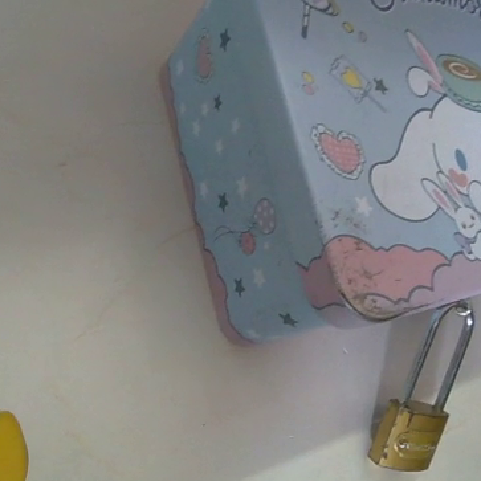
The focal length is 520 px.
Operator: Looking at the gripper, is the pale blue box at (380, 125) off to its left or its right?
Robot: Right
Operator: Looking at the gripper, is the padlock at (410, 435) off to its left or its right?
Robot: Right
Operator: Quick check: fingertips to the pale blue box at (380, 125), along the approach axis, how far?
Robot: Approximately 0.10 m
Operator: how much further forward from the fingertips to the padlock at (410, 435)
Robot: Approximately 0.09 m
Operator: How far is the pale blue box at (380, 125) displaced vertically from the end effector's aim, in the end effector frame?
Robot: Up: 0.03 m
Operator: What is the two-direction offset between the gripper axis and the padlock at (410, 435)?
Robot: Right: 0.05 m; down: 0.09 m
